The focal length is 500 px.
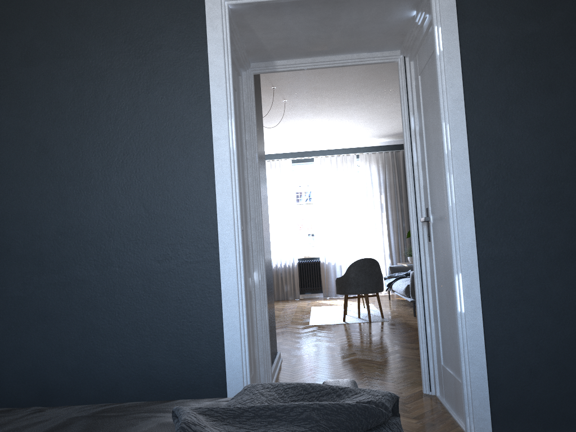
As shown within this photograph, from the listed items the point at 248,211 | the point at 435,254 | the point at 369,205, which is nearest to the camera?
the point at 435,254

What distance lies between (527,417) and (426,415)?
653 millimetres

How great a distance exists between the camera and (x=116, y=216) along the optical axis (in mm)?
2394

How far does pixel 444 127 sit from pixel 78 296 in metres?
1.91

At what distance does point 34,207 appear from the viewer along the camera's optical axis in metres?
2.42

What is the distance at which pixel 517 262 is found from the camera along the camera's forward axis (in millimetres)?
2269

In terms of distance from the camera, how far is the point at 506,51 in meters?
2.32

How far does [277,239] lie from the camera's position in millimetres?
9813

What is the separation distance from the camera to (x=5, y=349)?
240 centimetres

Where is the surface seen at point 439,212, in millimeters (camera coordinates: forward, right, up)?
(2829, 857, 66)

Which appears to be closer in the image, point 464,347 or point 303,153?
point 464,347

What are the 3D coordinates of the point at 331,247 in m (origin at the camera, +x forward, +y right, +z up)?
(9.74, 0.85, -0.47)

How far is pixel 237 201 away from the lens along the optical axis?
2361 millimetres

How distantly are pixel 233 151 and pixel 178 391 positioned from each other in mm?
1158

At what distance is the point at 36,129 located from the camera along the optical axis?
2.44 metres

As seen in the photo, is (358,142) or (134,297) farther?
(358,142)

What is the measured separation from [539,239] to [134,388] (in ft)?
6.54

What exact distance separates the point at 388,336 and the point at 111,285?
356 cm

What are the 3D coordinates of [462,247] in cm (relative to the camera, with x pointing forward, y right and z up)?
(226, 79, -11)

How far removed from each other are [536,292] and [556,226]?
1.03ft

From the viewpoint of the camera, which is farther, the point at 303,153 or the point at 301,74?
the point at 303,153

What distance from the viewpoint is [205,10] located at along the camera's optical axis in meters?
2.39

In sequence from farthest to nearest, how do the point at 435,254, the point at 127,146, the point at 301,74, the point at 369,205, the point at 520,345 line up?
the point at 369,205 > the point at 301,74 > the point at 435,254 > the point at 127,146 > the point at 520,345
